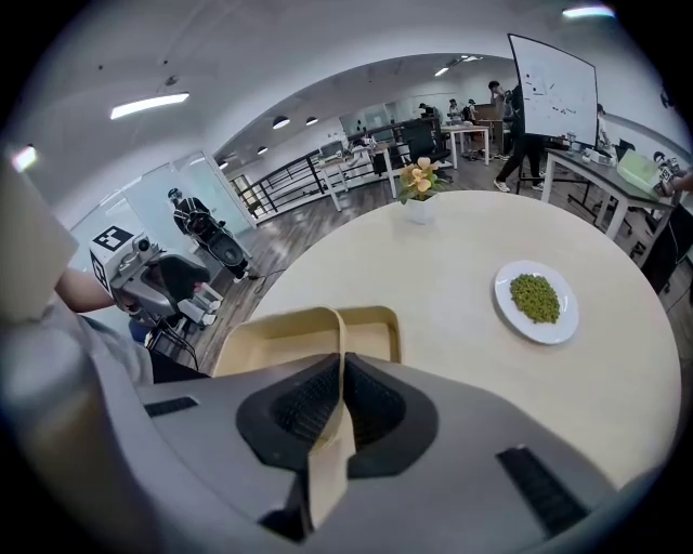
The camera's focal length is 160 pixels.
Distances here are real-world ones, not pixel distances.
| pixel x=441, y=320 to pixel x=206, y=335 straight line | 252 cm. |
| distance from pixel x=236, y=353 to pixel x=463, y=237 | 46 cm. |
| depth reading for pixel x=206, y=335 | 166 cm. |
| true distance pixel x=335, y=253 to pixel x=358, y=171 | 371 cm. |
| further back: pixel x=441, y=320 or pixel x=338, y=155 | Pixel x=338, y=155. |
| front-most of pixel x=358, y=171, pixel x=463, y=237 | Pixel x=463, y=237. |
| pixel x=335, y=253 behind pixel x=236, y=353 (depth) | 27 cm. |
